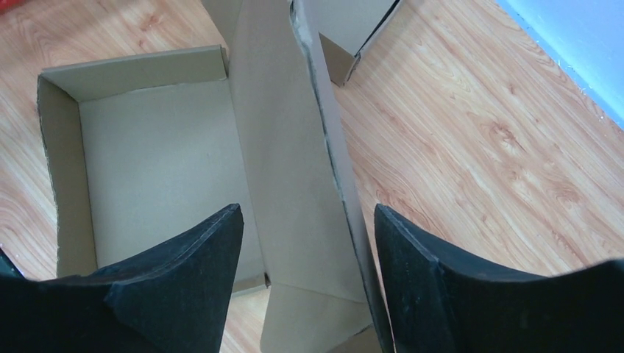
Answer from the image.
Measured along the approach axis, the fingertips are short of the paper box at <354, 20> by 293 mm.
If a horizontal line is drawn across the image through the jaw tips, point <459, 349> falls below it.
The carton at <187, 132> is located 281 mm from the end effector's fingertips.
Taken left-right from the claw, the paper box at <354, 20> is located 58 mm to the right.
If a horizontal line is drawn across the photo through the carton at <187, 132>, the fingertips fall below it.
